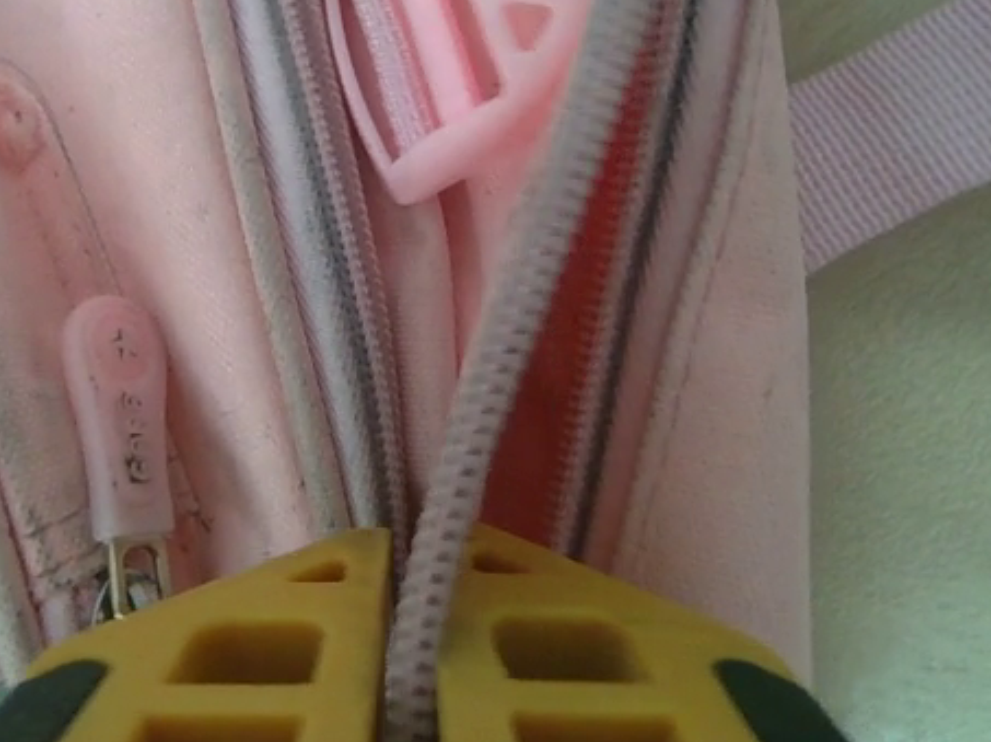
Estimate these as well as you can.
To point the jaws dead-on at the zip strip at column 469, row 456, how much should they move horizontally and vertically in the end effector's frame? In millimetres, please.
5 millimetres right and 26 millimetres up.
